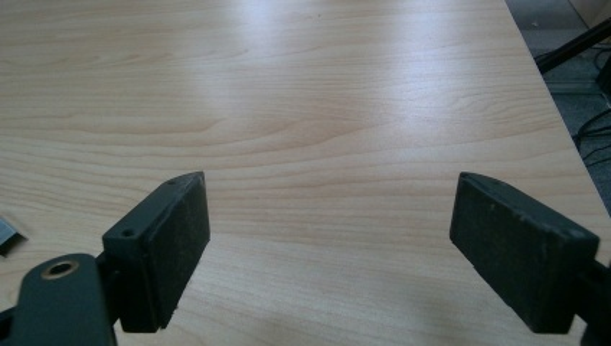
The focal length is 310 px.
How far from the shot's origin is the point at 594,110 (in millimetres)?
1012

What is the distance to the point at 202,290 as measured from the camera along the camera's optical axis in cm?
13.1

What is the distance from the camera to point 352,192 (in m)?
0.153

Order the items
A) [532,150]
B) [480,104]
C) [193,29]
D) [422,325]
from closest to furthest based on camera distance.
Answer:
[422,325], [532,150], [480,104], [193,29]

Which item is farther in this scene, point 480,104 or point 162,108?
point 162,108

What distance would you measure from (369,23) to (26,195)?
282 mm

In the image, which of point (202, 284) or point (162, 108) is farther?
point (162, 108)

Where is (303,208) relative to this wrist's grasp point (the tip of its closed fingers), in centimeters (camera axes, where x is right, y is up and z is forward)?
(-0.9, -0.8, 3.9)

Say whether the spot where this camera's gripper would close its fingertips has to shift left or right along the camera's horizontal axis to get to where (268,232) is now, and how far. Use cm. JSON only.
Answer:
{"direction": "left", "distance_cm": 2.5}

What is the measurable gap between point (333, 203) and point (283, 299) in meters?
0.050

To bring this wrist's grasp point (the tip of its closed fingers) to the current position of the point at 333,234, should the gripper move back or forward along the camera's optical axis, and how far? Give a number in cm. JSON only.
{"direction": "forward", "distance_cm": 2.7}

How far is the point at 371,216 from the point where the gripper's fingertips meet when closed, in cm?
3.8

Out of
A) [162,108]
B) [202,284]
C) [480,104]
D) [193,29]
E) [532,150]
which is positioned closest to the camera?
[202,284]

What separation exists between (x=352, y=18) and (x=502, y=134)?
184 mm

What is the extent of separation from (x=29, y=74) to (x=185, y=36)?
0.164 metres

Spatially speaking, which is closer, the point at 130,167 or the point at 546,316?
the point at 546,316

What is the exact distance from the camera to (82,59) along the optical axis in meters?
0.321

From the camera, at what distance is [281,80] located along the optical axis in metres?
0.233

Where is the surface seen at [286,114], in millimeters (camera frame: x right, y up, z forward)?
(-12, 38, 203)

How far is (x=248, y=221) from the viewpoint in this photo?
0.151 metres

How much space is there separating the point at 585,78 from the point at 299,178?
1.431 m

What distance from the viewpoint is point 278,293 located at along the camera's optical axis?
0.125 meters

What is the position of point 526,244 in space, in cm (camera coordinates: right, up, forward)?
(4.9, -1.6, 6.8)

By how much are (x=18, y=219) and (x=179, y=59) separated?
17.6cm

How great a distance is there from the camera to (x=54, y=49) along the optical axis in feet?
1.164

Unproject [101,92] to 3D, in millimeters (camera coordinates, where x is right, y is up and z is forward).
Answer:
(-172, 69, 264)

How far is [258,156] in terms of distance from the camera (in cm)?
18.1
